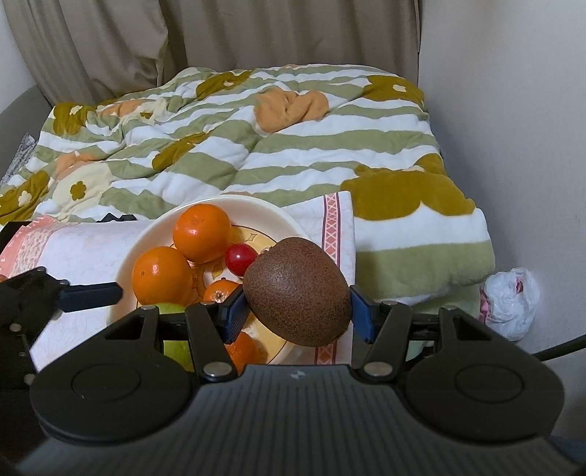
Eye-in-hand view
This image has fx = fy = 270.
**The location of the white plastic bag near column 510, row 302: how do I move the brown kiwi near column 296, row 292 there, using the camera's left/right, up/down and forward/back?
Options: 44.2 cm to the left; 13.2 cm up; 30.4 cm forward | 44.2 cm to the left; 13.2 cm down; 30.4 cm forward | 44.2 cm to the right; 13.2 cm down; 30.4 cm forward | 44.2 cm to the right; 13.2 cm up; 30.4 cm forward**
44.2 cm to the right; 13.2 cm down; 30.4 cm forward

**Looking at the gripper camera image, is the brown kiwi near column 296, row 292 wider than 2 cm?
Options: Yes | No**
Yes

